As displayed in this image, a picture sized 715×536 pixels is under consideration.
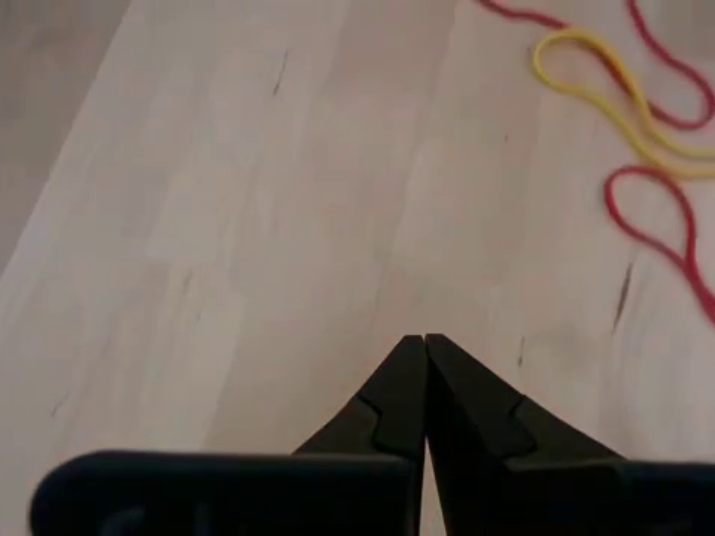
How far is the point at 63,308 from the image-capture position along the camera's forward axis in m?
0.183

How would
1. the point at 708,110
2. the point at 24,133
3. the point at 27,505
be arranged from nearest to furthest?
the point at 27,505 → the point at 24,133 → the point at 708,110

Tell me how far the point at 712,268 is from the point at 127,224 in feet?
0.802

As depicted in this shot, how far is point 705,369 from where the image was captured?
19.2 centimetres

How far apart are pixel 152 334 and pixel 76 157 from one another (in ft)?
0.265

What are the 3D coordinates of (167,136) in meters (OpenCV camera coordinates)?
(-0.079, -0.055, 0.202)

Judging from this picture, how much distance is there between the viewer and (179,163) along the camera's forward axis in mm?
199

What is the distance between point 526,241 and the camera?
0.200 metres

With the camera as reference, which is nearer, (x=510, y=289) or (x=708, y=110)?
(x=510, y=289)

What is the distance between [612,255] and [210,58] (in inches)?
7.58

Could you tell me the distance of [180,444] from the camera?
0.569 ft

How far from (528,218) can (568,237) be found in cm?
1.9

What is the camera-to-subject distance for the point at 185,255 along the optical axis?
0.625 ft

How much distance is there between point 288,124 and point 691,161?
181 millimetres

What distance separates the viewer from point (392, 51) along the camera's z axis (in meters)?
0.218

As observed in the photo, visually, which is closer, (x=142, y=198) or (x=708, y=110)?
(x=142, y=198)

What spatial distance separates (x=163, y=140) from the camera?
0.201m

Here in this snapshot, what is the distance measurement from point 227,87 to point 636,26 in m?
0.196

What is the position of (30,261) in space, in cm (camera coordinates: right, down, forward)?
(-12.6, -0.3, 18.6)

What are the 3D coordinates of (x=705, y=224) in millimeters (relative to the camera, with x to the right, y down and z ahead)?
(152, -19, 207)

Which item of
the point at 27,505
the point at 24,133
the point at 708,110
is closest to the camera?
the point at 27,505

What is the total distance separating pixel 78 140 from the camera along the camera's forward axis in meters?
0.199

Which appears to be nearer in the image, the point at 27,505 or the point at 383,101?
the point at 27,505
